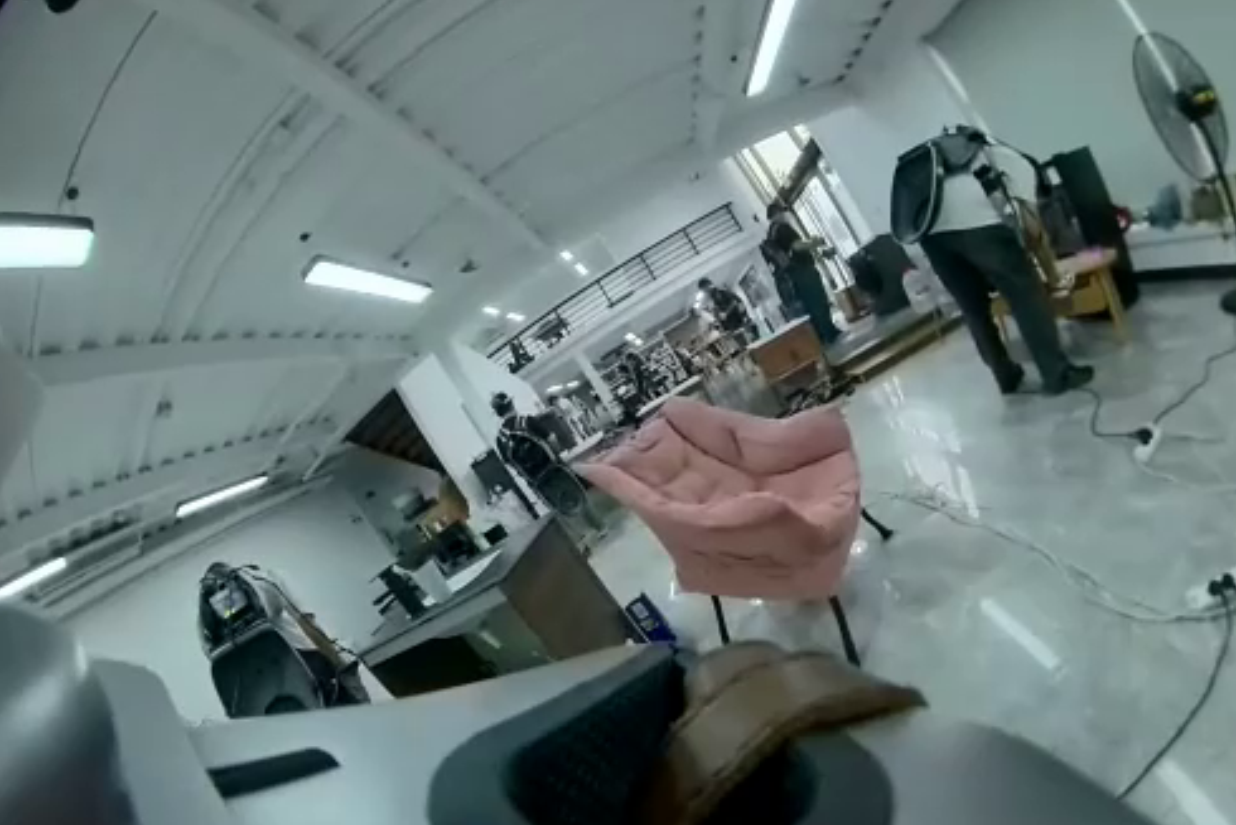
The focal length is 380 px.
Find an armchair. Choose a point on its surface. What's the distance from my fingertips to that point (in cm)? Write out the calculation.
Where the fingertips would meet: pixel (648, 646), depth: about 10.7 cm
Armchair: pixel (755, 495), depth: about 88.3 cm
Ahead = object depth - fingertip depth = 88.3 - 10.7 = 77.6 cm
Right of the fingertips: about 20.4 cm
Down from the fingertips: about 1.3 cm
Total distance = sqrt(ahead^2 + right^2 + down^2) = sqrt(77.6^2 + 20.4^2 + 1.3^2) = 80.2 cm
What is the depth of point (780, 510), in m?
0.845
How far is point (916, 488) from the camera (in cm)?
149.9
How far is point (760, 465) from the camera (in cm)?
136.4
